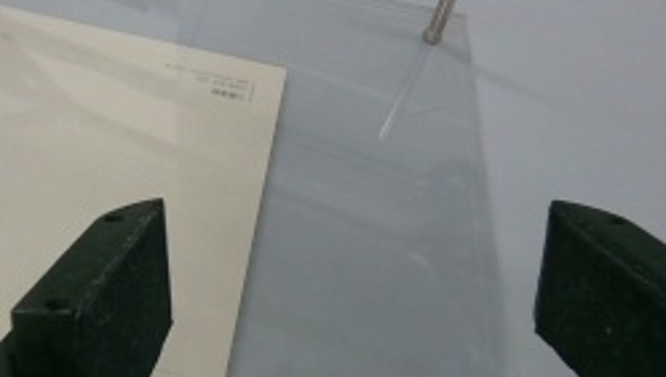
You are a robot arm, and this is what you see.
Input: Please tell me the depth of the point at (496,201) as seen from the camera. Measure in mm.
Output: 196 mm.
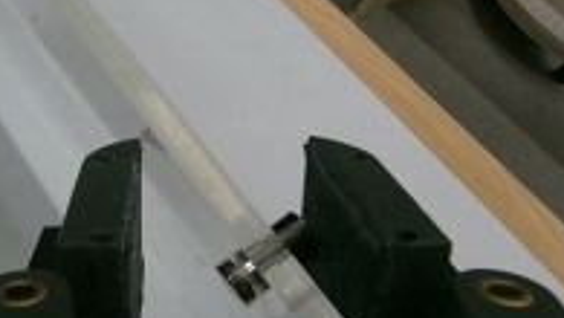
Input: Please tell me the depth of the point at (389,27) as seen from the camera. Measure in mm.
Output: 1722 mm.
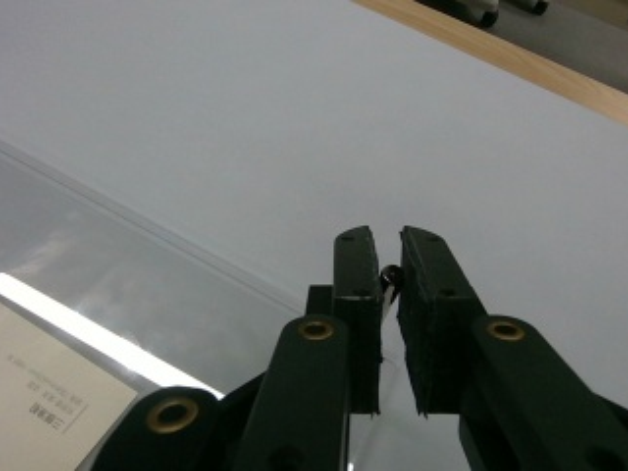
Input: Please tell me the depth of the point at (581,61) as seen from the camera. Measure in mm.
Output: 1536 mm.
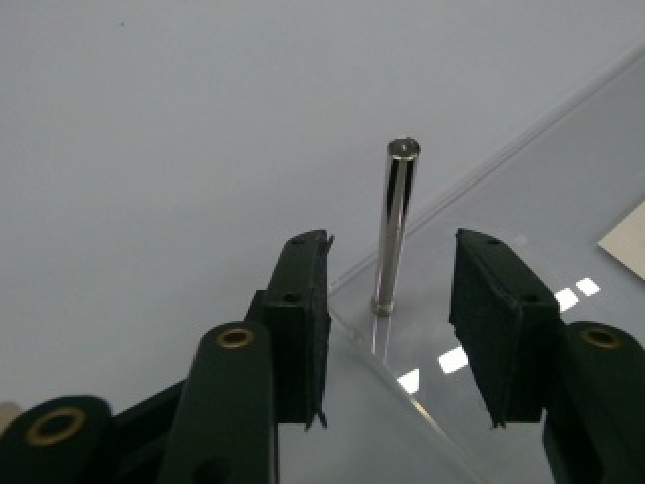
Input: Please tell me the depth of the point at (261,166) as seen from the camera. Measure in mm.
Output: 175 mm.
